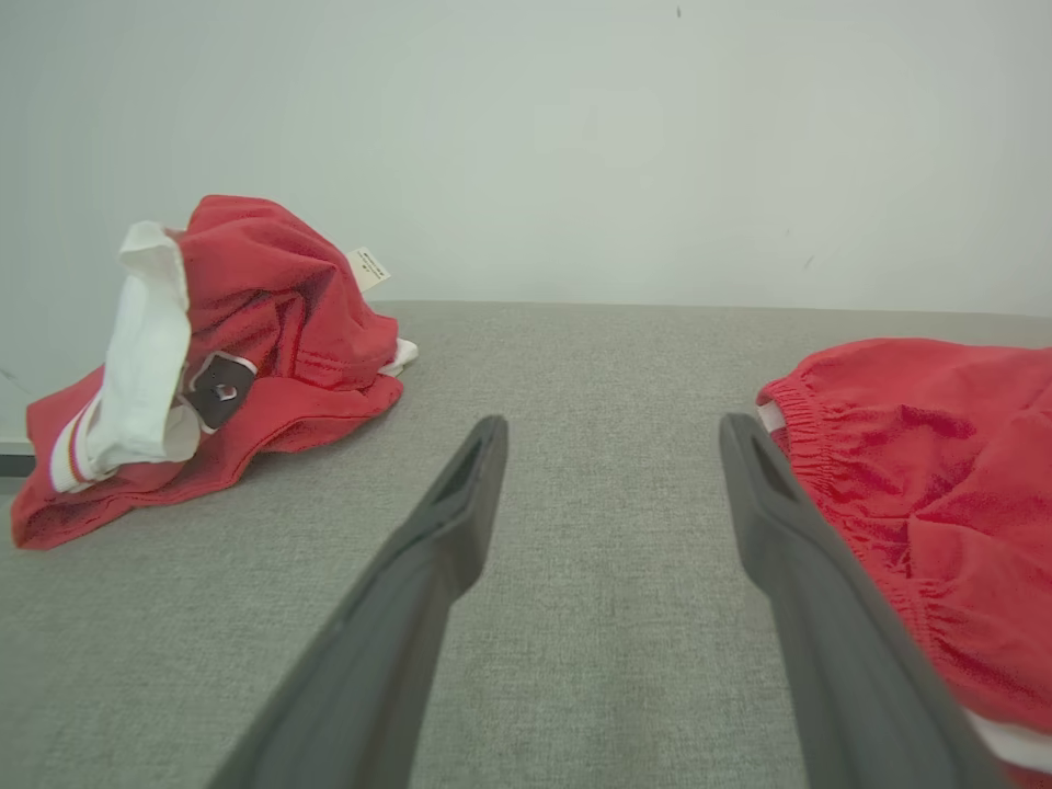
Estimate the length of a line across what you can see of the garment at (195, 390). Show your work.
True size ~ 12.3 cm
Endpoints: (133, 226), (230, 484)
Apparent size = sqrt((230 - 133)**2 + (484 - 226)**2) = 276 px
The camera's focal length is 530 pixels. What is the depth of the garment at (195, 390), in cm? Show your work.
Depth = focal length * true size / apparent size = 530 * 12.3 / 276 = 23.6 cm
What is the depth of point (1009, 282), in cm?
65.9
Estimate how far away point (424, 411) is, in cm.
31.6
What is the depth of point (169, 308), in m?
0.214
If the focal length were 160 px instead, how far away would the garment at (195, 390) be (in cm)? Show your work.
Depth = focal length * true size / apparent size = 160 * 12.3 / 276 = 7.1 cm
